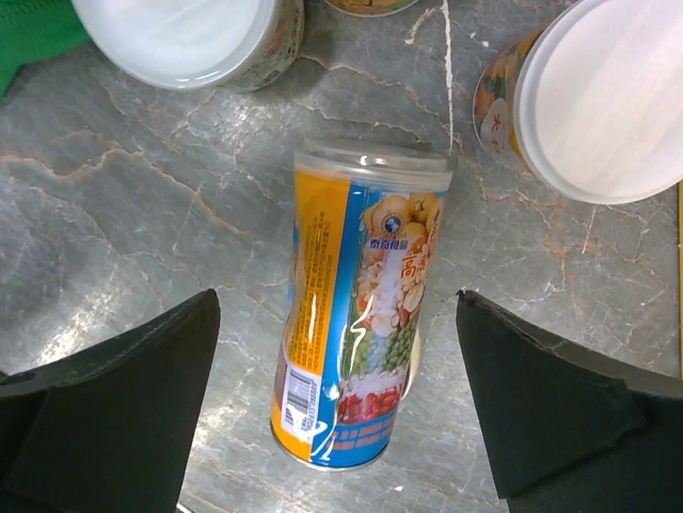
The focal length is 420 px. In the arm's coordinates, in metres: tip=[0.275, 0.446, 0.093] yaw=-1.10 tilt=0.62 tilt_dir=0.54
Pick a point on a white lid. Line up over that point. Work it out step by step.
White lid: pixel (599, 102)
Spot straight below the gripper: (338, 292)
Offset right in the picture ≈ 0.082 m
Offset up in the picture ≈ 0.068 m
Picture right, in the arm's axes = (cos(yaw), sin(yaw)) = (cos(-1.10), sin(-1.10)) = (0.454, -0.891)
Picture up, in the arm's axes = (-sin(yaw), cos(yaw)) = (0.891, 0.454)
Move = offset right * picture right + offset up * picture up = 0.082 * (0.454, -0.891) + 0.068 * (0.891, 0.454) = (0.098, -0.042) m
Goal = tip + move = (0.275, 0.446) + (0.098, -0.042) = (0.373, 0.404) m
Length of the move = sqrt(0.098^2 + (-0.042)^2) = 0.107 m
Already lined up (within 0.02 m)? 0.107 >= 0.02, so no
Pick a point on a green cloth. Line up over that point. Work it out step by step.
Green cloth: pixel (38, 29)
Spot straight below the gripper: (338, 292)
Offset right in the picture ≈ -0.125 m
Offset up in the picture ≈ 0.102 m
Picture right, in the arm's axes = (cos(yaw), sin(yaw)) = (cos(-1.10), sin(-1.10)) = (0.454, -0.891)
Picture up, in the arm's axes = (-sin(yaw), cos(yaw)) = (0.891, 0.454)
Move = offset right * picture right + offset up * picture up = -0.125 * (0.454, -0.891) + 0.102 * (0.891, 0.454) = (0.034, 0.158) m
Goal = tip + move = (0.275, 0.446) + (0.034, 0.158) = (0.309, 0.604) m
Length of the move = sqrt(0.034^2 + 0.158^2) = 0.162 m
Already lined up (within 0.02 m)? 0.162 >= 0.02, so no
